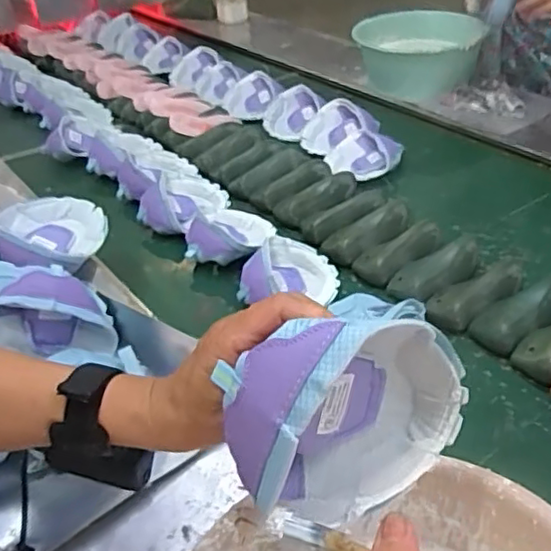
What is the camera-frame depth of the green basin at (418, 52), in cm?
154.5
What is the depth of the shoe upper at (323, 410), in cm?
37.3
